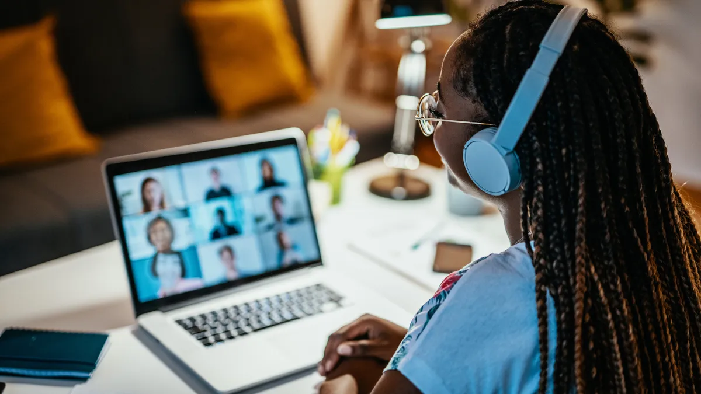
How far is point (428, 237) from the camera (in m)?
1.324
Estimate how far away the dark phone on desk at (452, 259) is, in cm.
120.5
